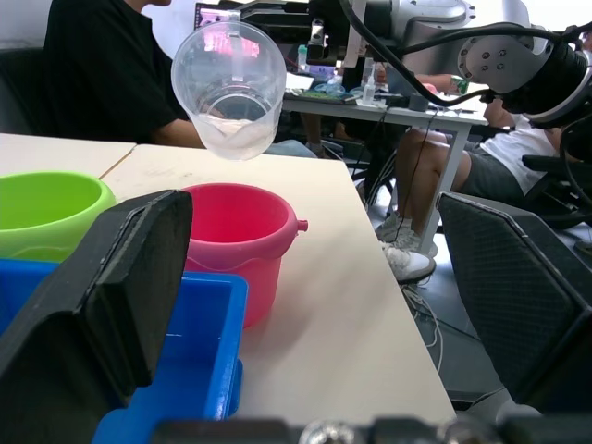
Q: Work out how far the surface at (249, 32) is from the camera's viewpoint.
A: Relative to the camera, the surface at (249, 32) sits at a depth of 27.5cm.
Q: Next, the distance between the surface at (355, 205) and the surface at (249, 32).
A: Taking depth into account, the surface at (355, 205) and the surface at (249, 32) are 28.9cm apart.
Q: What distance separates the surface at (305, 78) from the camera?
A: The camera sees the surface at (305, 78) at a depth of 125.7cm.
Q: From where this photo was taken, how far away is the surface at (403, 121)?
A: In camera coordinates, the surface at (403, 121) has a depth of 107.4cm.
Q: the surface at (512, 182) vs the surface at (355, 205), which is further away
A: Between the surface at (512, 182) and the surface at (355, 205), the more distant from the lens is the surface at (512, 182).
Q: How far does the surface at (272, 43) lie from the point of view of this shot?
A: The estimated depth of the surface at (272, 43) from the camera is 27.3cm.
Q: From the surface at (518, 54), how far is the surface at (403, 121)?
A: As the crow flies, the surface at (518, 54) to the surface at (403, 121) is 82.2cm.
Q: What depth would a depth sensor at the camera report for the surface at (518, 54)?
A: The surface at (518, 54) has a depth from the camera of 28.2cm.
